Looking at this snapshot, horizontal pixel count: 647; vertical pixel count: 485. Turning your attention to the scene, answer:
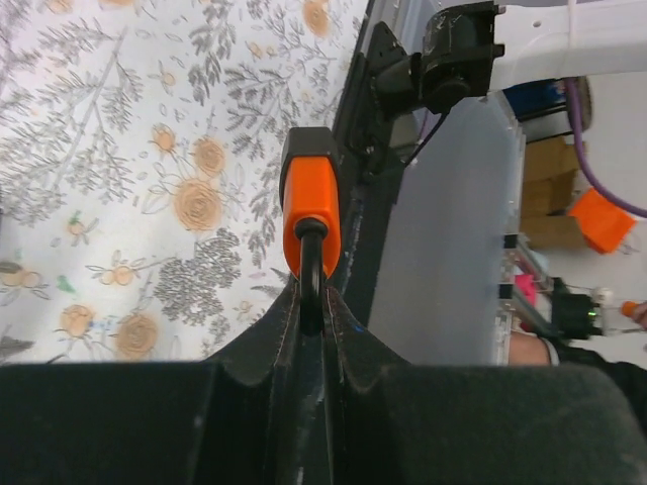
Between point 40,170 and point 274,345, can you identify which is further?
point 40,170

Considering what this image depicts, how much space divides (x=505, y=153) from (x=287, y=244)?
846mm

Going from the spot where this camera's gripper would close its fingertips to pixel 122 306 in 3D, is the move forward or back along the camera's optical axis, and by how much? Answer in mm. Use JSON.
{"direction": "forward", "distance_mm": 115}

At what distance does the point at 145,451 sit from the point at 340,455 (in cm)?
4.7

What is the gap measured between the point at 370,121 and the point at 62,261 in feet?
1.16

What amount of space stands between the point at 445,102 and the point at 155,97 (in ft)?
0.95

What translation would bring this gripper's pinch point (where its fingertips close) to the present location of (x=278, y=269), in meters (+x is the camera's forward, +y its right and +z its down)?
(0.215, -0.033, 0.003)

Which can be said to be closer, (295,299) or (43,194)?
(295,299)

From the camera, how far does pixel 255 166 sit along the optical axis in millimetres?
352

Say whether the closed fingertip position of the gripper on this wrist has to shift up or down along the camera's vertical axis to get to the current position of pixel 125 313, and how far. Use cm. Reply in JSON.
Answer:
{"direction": "down", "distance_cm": 2.7}

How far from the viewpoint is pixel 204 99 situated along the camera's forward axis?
0.32 meters

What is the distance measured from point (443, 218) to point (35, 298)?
0.53 metres

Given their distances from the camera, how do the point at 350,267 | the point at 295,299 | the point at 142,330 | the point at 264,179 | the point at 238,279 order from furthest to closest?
the point at 350,267 > the point at 264,179 > the point at 238,279 > the point at 142,330 > the point at 295,299

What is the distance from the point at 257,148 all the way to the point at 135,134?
108 millimetres

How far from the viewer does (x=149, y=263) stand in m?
0.28

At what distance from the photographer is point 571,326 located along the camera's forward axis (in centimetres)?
90.1

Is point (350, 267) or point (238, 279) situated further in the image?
point (350, 267)

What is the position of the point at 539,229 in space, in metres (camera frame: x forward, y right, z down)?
(1.988, 1.130, -0.083)

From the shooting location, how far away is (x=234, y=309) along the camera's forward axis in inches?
12.85

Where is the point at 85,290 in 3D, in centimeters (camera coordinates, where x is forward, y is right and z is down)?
(24.9, -14.6, 2.8)

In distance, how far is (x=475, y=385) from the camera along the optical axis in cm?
3.2

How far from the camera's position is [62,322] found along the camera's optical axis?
0.782 ft

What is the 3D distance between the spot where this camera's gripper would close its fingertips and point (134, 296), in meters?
0.17

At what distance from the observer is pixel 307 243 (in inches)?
4.88

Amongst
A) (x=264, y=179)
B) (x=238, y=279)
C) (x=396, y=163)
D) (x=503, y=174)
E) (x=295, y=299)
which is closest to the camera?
(x=295, y=299)

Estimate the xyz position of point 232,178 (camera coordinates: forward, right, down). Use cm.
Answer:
(33.4, -7.0, -5.7)

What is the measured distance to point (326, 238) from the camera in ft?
0.43
